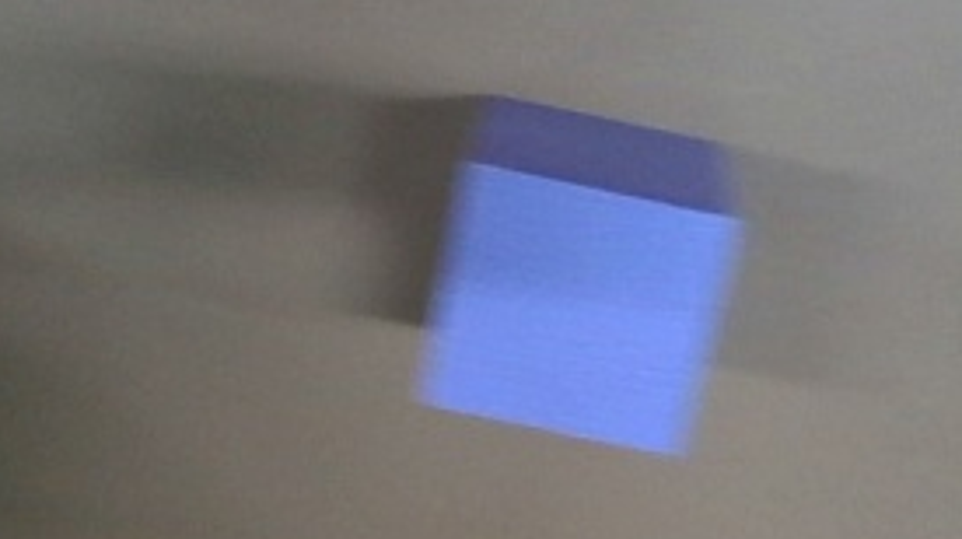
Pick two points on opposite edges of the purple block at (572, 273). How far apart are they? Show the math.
True size: about 6.3 cm
Endpoints: (442, 246), (723, 306)
Size in pixels = sqrt((723 - 442)^2 + (306 - 246)^2) = 287 px
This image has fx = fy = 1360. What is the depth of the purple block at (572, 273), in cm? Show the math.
Depth = focal length * true size / size in pixels = 1360 * 6.3 / 287 = 29.9 cm
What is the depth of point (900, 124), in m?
0.35
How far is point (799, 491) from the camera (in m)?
0.38
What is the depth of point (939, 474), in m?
0.38
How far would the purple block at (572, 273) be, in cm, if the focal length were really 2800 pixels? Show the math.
Depth = focal length * true size / size in pixels = 2800 * 6.3 / 287 = 61.5 cm
